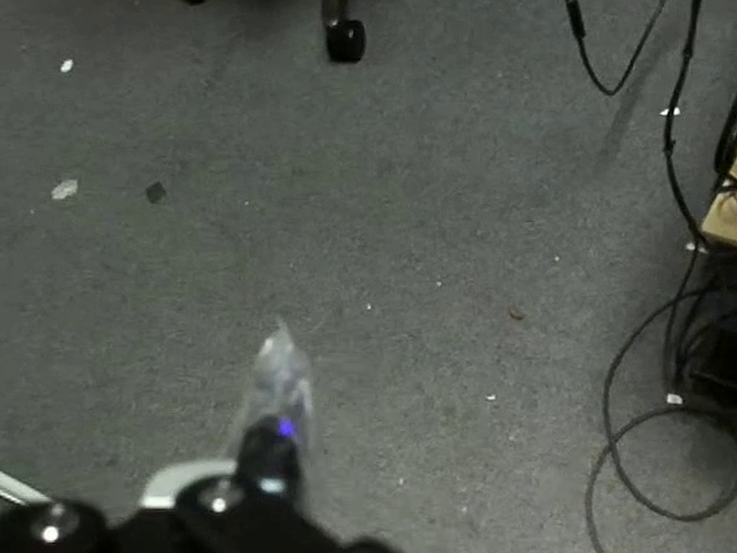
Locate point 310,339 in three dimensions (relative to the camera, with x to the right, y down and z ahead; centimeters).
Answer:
(-9.0, 9.8, 147.5)

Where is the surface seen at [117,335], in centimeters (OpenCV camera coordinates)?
(-41.7, 9.9, 157.3)

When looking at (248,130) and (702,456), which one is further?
(248,130)

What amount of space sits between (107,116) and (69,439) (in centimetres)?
65.0

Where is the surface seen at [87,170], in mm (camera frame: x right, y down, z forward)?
(-522, -195, 1772)

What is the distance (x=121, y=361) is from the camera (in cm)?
154.8

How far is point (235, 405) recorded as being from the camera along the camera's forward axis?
4.761ft

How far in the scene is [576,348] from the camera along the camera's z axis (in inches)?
53.26

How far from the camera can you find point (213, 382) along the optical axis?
1483 mm

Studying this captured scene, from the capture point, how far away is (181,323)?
155.2 centimetres

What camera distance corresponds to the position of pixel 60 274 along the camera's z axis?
65.77 inches

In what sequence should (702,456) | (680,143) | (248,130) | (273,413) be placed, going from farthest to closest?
(248,130), (680,143), (702,456), (273,413)

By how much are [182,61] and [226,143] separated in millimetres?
233

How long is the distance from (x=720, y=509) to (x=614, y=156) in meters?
0.562

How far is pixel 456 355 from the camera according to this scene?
1398mm

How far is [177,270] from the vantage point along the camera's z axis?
1607 mm

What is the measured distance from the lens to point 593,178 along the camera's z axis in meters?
1.475

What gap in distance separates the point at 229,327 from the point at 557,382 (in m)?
0.528

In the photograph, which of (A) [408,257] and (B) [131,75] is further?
(B) [131,75]

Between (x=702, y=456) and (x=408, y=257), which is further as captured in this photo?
(x=408, y=257)

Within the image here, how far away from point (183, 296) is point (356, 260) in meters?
0.298

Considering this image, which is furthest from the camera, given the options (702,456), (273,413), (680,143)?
(680,143)

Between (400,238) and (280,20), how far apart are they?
556 mm
